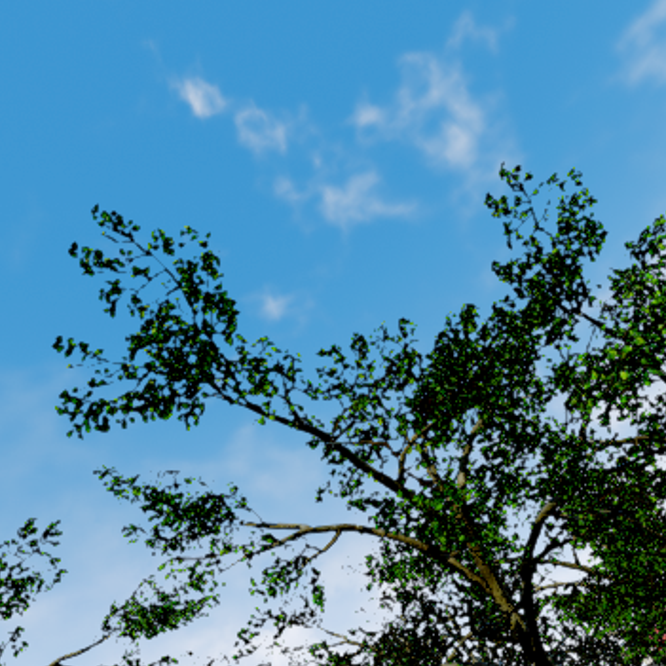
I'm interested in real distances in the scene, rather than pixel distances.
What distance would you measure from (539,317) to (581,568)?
17692 mm

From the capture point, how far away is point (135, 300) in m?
11.3

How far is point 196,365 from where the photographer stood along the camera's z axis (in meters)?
11.5

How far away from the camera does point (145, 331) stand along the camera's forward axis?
1113 centimetres

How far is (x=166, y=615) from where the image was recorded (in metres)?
21.0

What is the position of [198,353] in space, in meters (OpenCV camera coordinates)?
(-2.56, 0.46, 11.62)

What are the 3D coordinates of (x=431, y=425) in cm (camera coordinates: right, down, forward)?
(247, 240, 1500)

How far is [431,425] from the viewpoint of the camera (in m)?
15.0

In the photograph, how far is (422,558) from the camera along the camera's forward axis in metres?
18.3

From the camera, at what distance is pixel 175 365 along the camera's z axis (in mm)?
12402

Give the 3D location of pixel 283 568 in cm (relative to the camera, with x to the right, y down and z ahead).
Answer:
(-115, 553, 1382)

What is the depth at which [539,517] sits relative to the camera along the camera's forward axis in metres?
12.8

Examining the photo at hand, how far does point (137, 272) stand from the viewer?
35.9 feet
